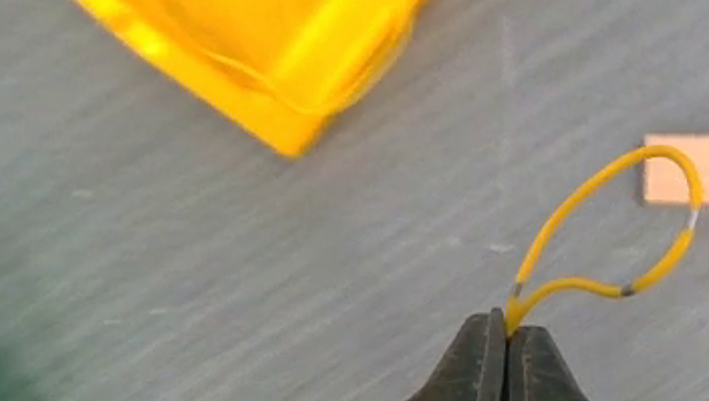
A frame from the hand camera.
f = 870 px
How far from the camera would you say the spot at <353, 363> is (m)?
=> Measured from the camera, the spot at <353, 363> is 0.349 metres away.
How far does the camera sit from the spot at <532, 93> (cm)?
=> Seen from the camera, the spot at <532, 93> lies at a depth of 34.8 centimetres.
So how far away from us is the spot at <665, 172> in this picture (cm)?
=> From the lens, the spot at <665, 172> is about 31.3 centimetres away.
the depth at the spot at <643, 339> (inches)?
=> The camera is separated from the spot at <643, 339> by 12.4 inches.
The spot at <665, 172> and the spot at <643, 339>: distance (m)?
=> Between the spot at <665, 172> and the spot at <643, 339>, the distance is 0.064 metres.
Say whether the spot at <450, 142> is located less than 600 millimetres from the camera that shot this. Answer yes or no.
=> Yes.
